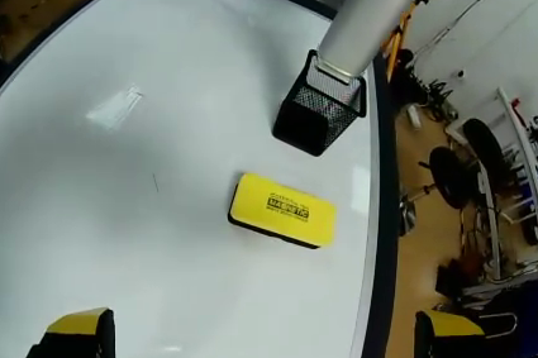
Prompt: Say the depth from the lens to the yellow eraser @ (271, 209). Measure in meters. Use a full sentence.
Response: The camera sees the yellow eraser @ (271, 209) at a depth of 0.267 meters.

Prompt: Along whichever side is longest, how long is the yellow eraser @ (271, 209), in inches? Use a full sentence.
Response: The estimate for the length of the yellow eraser @ (271, 209) is 4.3 inches.

